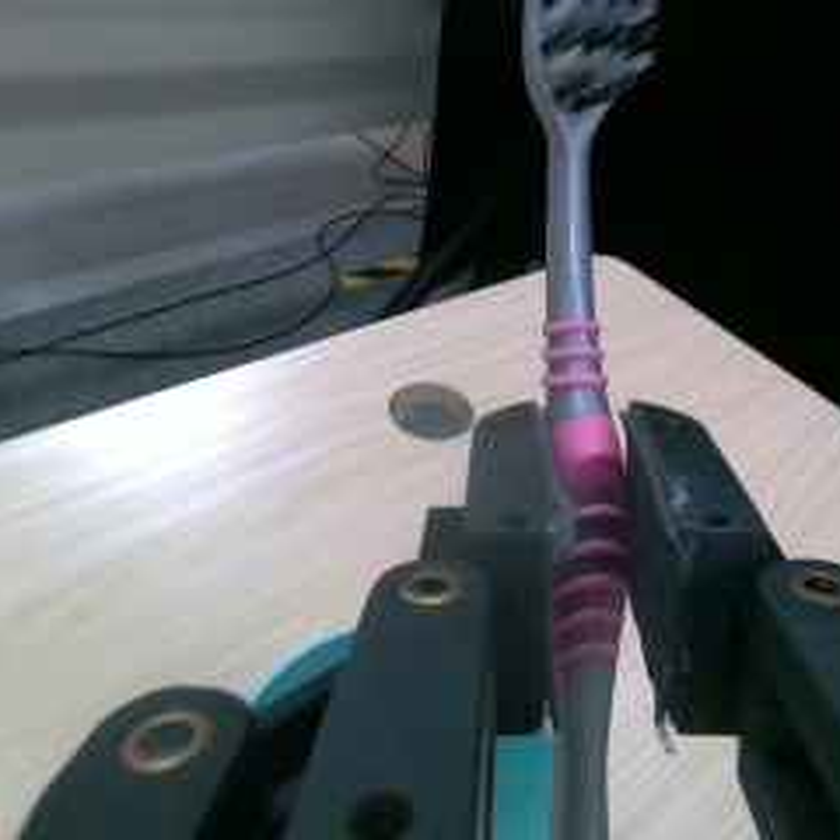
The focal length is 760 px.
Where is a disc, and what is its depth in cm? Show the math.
Position in the image: (432, 411)
Edge pixels: (390, 411), (470, 411)
Size in pixels = 470 − 390 = 80 px
True size ≈ 4.7 cm
Depth = focal length × true size ÷ size in pixels = 760 × 4.7 ÷ 80 = 44.6 cm
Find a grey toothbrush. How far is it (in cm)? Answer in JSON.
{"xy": [586, 456], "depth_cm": 10.3}
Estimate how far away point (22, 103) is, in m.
1.23
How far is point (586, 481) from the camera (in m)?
0.10
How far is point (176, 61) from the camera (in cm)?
136.8
